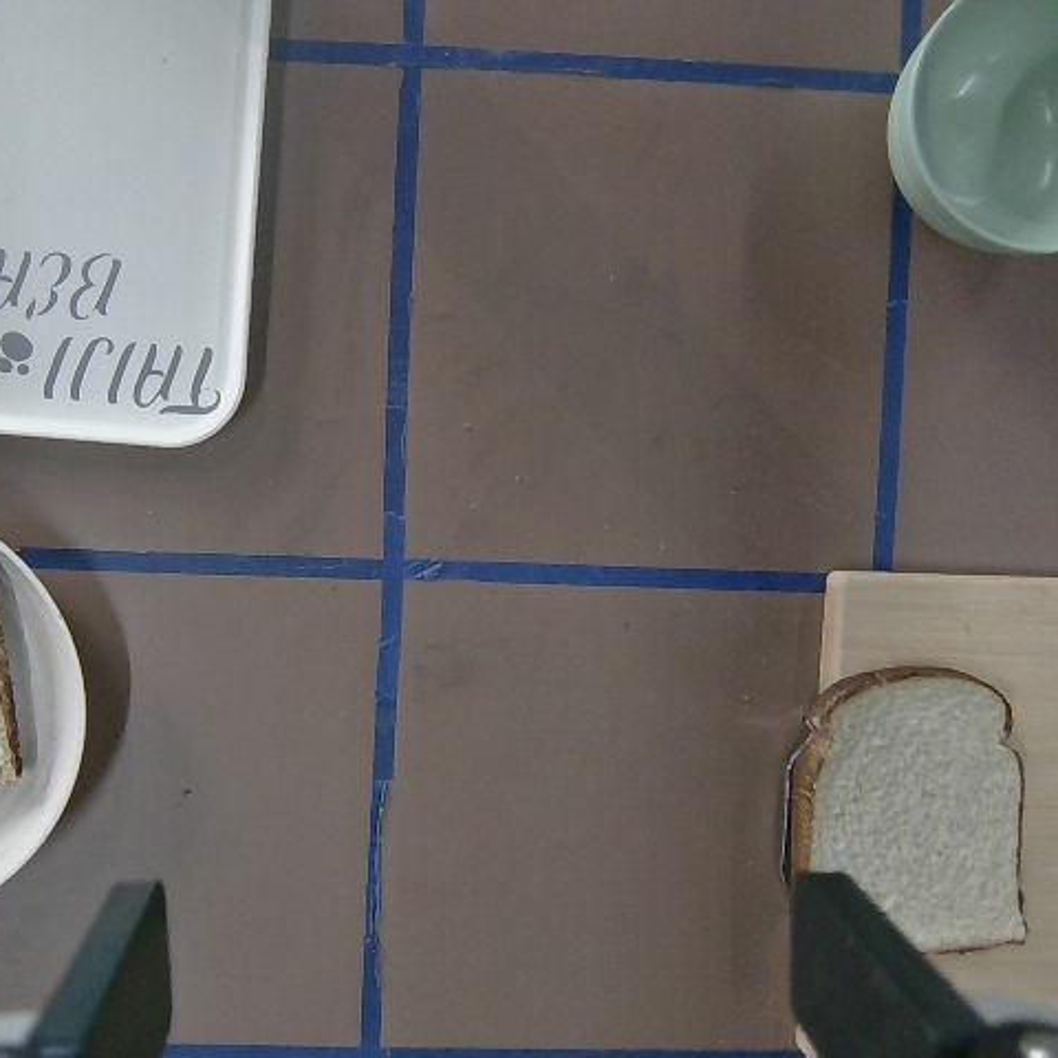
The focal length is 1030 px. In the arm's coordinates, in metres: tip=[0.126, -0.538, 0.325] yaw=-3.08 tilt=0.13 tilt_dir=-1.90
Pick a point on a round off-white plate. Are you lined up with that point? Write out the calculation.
Round off-white plate: at (51, 759)
Going straight down, the gripper lands at: (392, 654)
Error right in the image ≈ -0.159 m
Error up in the image ≈ -0.044 m
Image right, in the arm's axes = (cos(yaw), sin(yaw)) = (cos(-3.08), sin(-3.08)) = (-0.998, -0.062)
Image up, in the arm's axes = (-sin(yaw), cos(yaw)) = (0.062, -0.998)
Move = error right × image right + error up × image up = -0.159 × (-0.998, -0.062) + (-0.044) × (0.062, -0.998) = (0.156, 0.054) m
Target = tip + move = (0.126, -0.538) + (0.156, 0.054) = (0.282, -0.484) m
Distance to move = √(0.156² + 0.054²) = 0.165 m
Lined up (within 0.02 m)? 0.165 ≥ 0.02, so no
